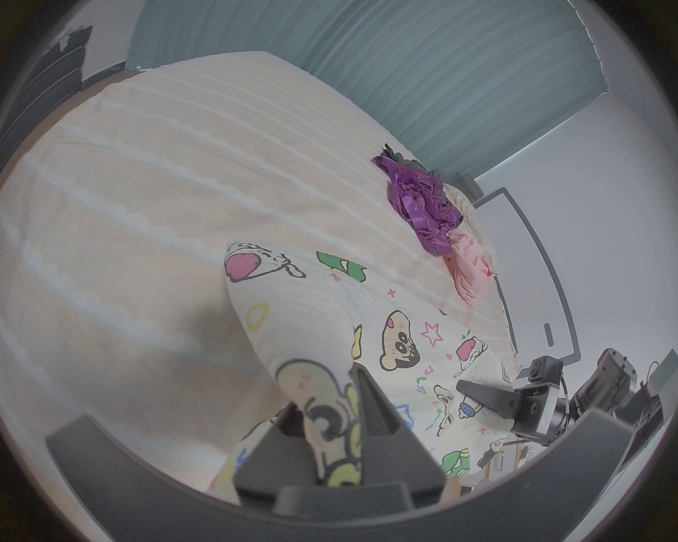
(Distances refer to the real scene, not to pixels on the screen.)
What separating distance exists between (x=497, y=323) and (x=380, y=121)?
1504mm

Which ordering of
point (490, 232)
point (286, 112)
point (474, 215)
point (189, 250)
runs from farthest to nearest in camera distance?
point (490, 232)
point (474, 215)
point (286, 112)
point (189, 250)

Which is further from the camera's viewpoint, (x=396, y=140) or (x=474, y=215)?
(x=474, y=215)

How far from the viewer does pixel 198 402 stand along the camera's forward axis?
0.290 feet

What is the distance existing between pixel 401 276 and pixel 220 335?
269 mm

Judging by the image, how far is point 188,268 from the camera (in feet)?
0.396

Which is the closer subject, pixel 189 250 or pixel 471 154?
pixel 189 250

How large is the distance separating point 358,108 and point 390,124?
1.563 feet

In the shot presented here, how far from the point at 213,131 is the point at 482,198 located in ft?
6.388

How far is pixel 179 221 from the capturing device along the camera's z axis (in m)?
0.129

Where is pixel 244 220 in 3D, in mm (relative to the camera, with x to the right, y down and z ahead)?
(-94, -52, 170)

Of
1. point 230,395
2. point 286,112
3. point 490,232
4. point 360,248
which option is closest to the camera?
point 230,395

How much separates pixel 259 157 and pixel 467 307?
59.9cm

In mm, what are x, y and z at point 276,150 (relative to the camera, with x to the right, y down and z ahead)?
(-94, -184, 242)

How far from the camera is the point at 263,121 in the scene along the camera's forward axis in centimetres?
25.7

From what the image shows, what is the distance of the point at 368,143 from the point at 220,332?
651mm

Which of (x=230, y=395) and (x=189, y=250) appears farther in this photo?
(x=189, y=250)

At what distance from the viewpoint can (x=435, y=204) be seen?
450mm

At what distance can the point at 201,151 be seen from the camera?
0.165m

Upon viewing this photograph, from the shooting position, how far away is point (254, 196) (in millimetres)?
188

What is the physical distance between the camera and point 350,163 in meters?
0.370

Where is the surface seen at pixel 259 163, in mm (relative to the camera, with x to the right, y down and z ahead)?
(-104, -144, 212)

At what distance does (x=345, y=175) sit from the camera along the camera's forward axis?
1.085 feet
